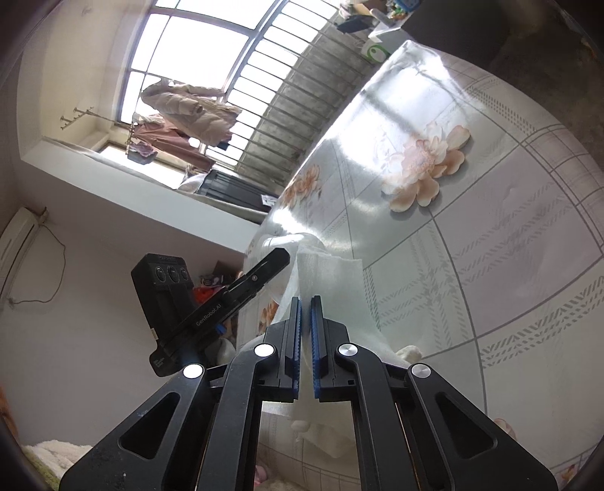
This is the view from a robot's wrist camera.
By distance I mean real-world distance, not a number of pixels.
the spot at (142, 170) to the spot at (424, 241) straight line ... 2640 millimeters
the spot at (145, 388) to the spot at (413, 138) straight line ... 1769 millimeters
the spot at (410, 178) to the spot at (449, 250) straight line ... 99 millimeters
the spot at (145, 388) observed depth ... 1020 millimeters
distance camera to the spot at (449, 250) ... 161 millimeters
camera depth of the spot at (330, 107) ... 2000 millimeters
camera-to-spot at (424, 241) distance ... 186 millimeters
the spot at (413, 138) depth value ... 234 millimeters
